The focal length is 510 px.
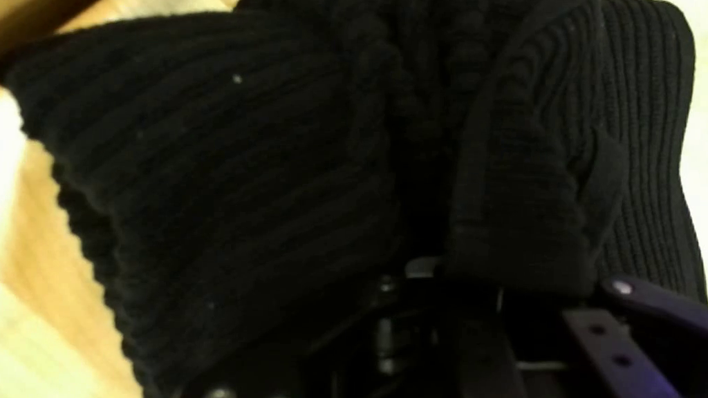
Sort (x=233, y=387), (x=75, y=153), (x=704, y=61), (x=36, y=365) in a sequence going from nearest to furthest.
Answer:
(x=233, y=387)
(x=75, y=153)
(x=36, y=365)
(x=704, y=61)

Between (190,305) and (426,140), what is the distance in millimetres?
69

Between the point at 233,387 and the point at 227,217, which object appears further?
the point at 227,217

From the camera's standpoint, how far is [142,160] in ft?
0.381

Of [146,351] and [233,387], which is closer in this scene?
[233,387]

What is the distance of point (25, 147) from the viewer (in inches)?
6.12

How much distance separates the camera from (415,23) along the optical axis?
0.414ft

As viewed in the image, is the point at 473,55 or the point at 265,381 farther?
the point at 473,55

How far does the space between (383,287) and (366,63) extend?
5.4cm

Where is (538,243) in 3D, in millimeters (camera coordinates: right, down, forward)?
(41, 10, 111)

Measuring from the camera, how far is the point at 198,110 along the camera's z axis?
4.63 inches

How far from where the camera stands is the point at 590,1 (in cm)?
14.3

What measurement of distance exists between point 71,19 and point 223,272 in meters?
0.106

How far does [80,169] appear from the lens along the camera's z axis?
117 millimetres

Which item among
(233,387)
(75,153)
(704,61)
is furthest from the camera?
(704,61)

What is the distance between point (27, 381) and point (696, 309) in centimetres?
18.1

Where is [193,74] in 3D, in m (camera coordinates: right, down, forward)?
(-0.037, -0.029, 0.118)

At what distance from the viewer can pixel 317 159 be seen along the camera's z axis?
124 millimetres

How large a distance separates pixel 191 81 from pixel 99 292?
81 millimetres

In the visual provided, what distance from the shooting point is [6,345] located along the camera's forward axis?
153 millimetres

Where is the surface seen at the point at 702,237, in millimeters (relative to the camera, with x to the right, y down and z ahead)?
(180, 20, 252)

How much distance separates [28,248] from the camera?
6.13 inches

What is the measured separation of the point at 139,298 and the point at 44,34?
0.099m
